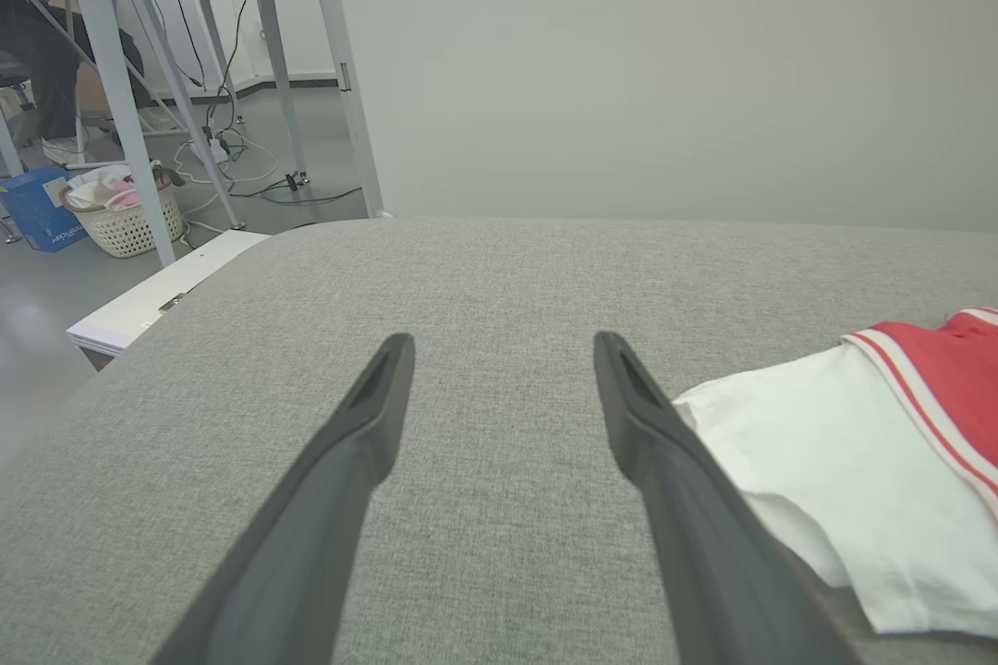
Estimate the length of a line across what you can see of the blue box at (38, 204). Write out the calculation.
Actual size ≈ 21.5 cm
Edges: (26, 173), (57, 250)
Size in the image = √((57 − 26)² + (250 − 173)²) = 83 px
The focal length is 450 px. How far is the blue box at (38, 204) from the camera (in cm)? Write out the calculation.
Distance = focal length × actual size / size in the image = 450 × 21.5 / 83 = 116.6 cm
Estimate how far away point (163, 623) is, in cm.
16.4
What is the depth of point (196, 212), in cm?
135.4
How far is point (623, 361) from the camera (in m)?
0.095
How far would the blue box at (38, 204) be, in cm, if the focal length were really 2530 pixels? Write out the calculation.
Distance = focal length × actual size / size in the image = 2530 × 21.5 / 83 = 655.4 cm
